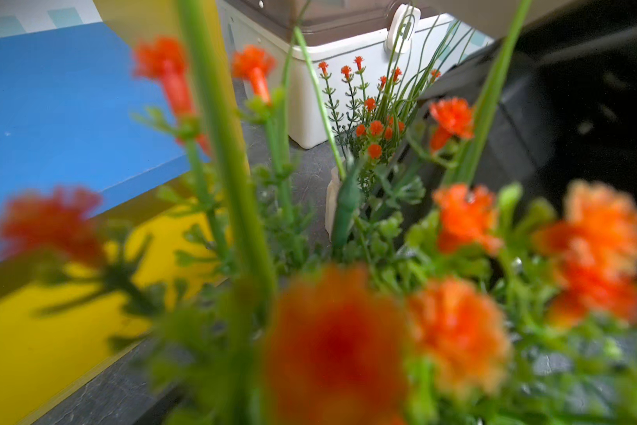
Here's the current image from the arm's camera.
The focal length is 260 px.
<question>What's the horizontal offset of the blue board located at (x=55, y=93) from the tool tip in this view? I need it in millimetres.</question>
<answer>190 millimetres left</answer>
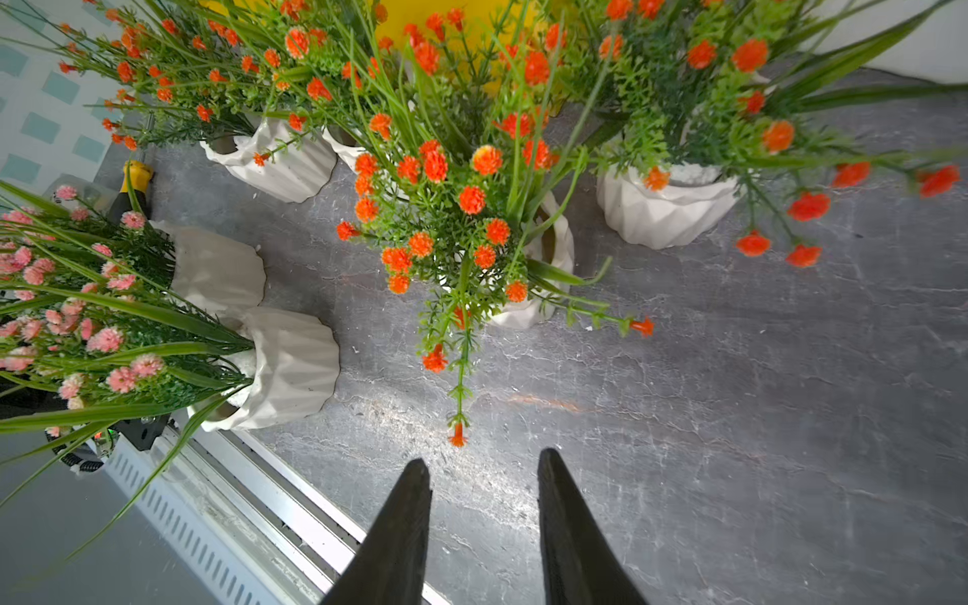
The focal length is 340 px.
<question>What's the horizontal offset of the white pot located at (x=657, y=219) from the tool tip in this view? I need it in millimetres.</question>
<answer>108 millimetres right</answer>
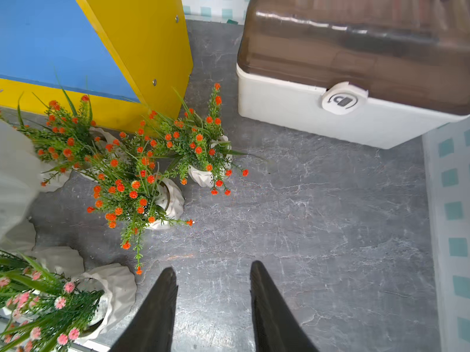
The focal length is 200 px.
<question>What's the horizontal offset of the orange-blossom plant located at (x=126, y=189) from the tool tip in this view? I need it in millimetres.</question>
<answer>104 millimetres left</answer>
